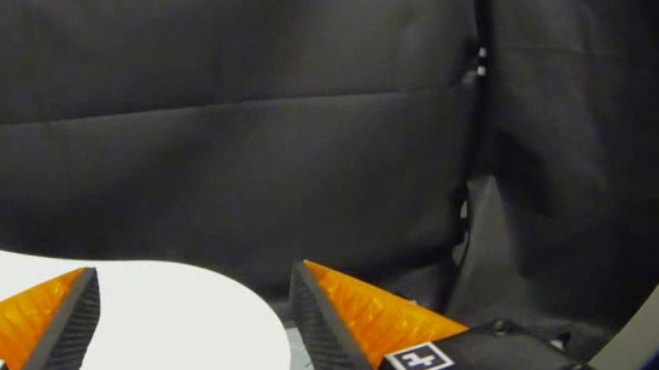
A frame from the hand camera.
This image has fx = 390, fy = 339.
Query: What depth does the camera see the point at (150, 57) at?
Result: 60.0 centimeters
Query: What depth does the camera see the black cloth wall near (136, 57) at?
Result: 59.0 centimeters
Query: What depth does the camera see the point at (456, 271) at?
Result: 118.3 centimeters
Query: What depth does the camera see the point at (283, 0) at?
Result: 64.2 centimeters
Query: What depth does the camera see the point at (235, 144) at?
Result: 74.5 centimeters
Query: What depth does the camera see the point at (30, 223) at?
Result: 66.1 centimeters
